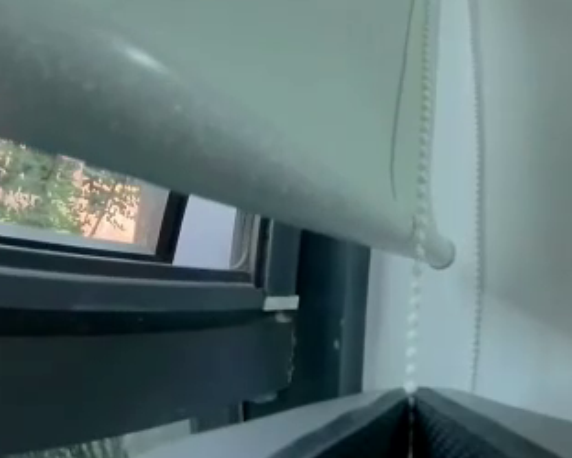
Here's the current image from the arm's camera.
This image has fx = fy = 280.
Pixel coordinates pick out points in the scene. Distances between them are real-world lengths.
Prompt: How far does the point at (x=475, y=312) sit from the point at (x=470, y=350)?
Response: roughly 0.031 m

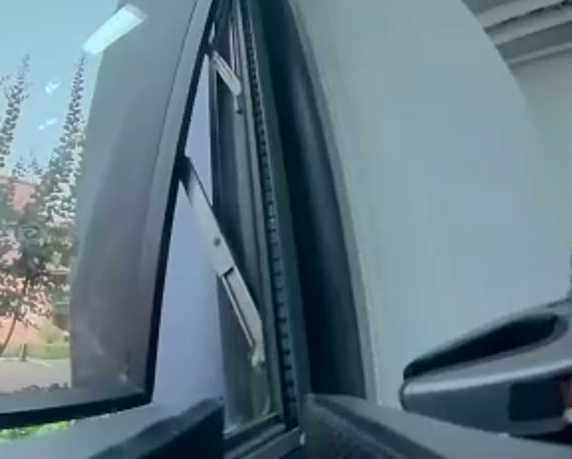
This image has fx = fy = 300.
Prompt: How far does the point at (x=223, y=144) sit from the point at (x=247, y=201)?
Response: roughly 0.133 m

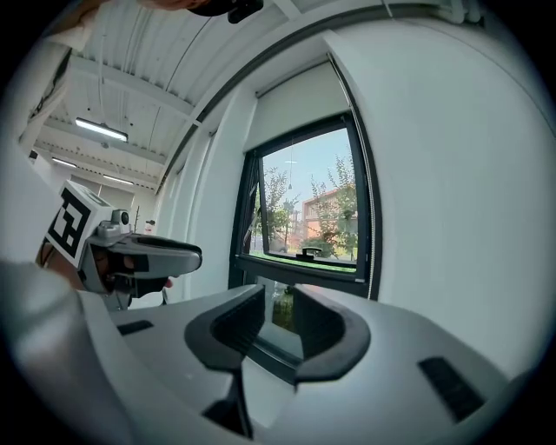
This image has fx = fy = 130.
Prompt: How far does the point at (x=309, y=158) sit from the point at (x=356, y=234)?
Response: roughly 0.516 m

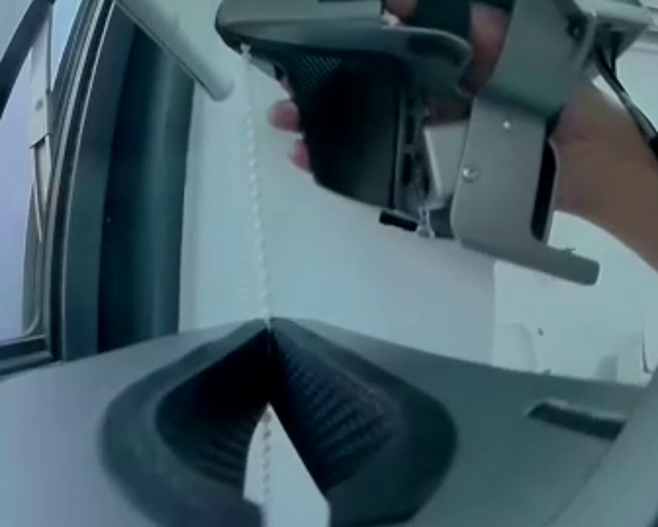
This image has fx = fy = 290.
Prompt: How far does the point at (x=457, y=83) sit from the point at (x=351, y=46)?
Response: roughly 0.045 m

